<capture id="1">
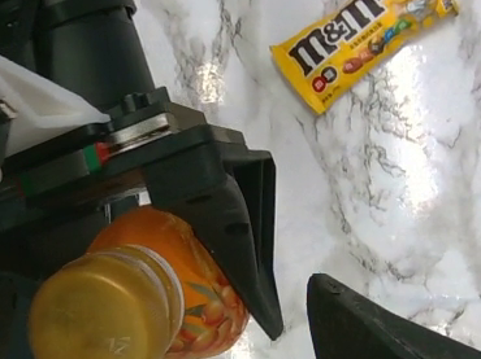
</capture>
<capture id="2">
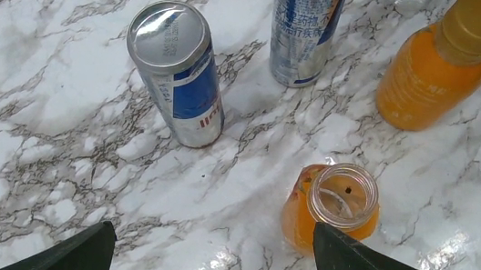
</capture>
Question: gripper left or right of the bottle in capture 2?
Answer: left

